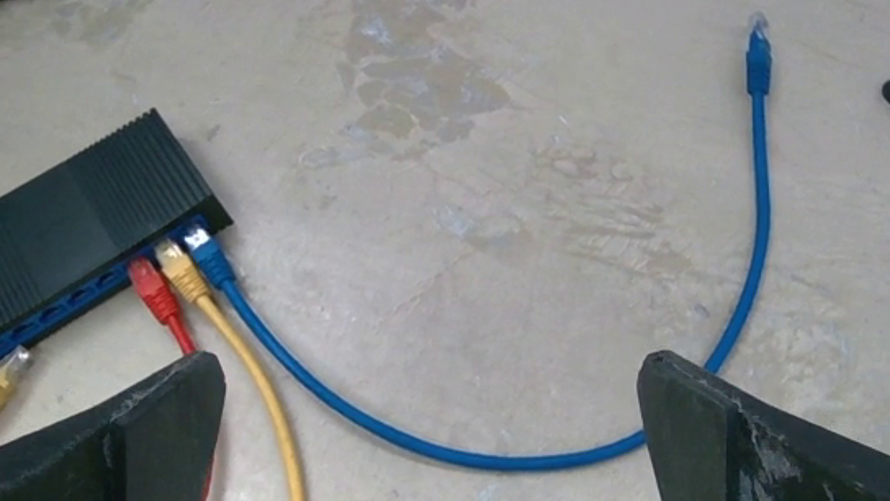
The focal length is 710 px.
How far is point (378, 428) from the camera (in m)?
0.30
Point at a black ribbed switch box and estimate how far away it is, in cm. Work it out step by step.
Position in the image: (23, 264)
Edges: (19, 185), (93, 305)
Size in pixels = sqrt((93 - 19)^2 + (305 - 185)^2) = 141 px
Actual size: about 7.0 cm
Distance = focal length * actual size / size in pixels = 710 * 7.0 / 141 = 35.2 cm
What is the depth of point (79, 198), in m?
0.34
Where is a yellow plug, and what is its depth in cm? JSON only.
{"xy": [177, 264], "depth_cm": 32.7}
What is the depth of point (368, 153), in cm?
37.0
